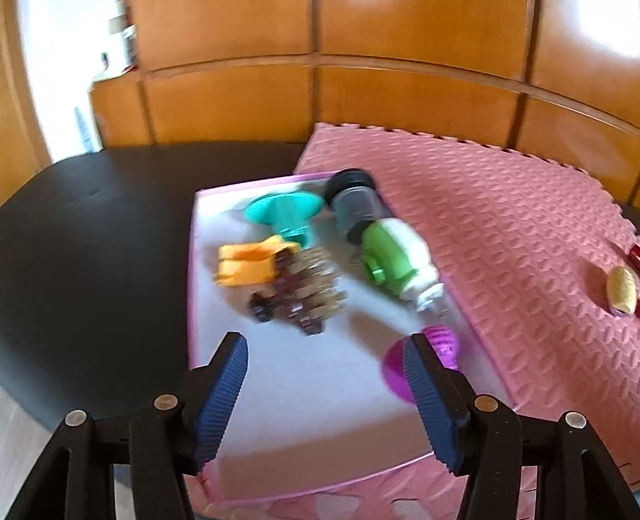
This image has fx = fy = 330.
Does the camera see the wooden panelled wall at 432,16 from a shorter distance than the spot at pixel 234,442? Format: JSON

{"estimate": false}

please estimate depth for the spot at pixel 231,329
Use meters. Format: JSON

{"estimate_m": 0.234}

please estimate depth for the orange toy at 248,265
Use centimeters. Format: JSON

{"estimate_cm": 25.3}

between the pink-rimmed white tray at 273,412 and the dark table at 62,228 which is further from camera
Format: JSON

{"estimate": "dark table"}

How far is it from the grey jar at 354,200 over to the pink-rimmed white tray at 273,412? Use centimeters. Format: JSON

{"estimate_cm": 19.1}

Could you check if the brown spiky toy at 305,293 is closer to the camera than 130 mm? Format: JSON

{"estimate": false}

